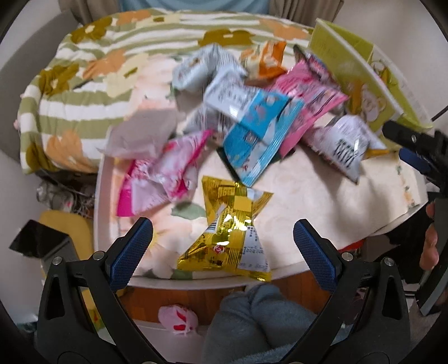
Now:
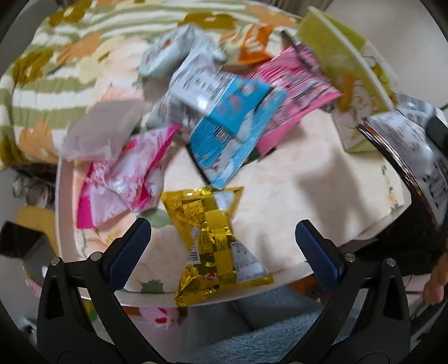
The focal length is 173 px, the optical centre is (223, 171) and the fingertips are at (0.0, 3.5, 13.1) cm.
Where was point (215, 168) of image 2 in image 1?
[245, 168]
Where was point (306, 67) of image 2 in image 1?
[317, 76]
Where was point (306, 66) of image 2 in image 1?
[316, 76]
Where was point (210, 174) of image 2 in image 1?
[240, 173]
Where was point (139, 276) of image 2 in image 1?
[170, 263]
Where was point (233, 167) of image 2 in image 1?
[260, 167]
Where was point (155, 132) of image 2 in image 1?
[192, 136]
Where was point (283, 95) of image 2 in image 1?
[301, 104]
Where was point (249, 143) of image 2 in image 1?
[273, 146]
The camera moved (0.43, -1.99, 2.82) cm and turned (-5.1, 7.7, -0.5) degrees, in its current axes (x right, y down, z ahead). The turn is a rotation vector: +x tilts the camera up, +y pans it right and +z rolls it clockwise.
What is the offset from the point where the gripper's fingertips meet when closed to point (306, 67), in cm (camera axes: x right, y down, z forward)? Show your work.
Same point in image 1: (317, 76)
Lens distortion: too large to triangulate
Estimated depth ≈ 16.8 cm
Right of the camera ≈ 10.3 cm
Down from the camera ≈ -12.9 cm
Offset = (right, down, depth) − fingertips = (10.3, -12.9, 16.8) − (0.0, 3.5, 13.1) = (10.3, -16.4, 3.7) cm
Between the fingers? no
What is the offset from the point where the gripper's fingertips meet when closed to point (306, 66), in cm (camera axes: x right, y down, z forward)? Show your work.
Same point in image 1: (316, 76)
Lens distortion: too large to triangulate
Estimated depth ≈ 16.8 cm
Right of the camera ≈ 10.3 cm
Down from the camera ≈ -13.0 cm
Offset = (right, down, depth) − fingertips = (10.3, -13.0, 16.8) − (0.0, 3.5, 13.1) = (10.3, -16.5, 3.7) cm
Between the fingers? no
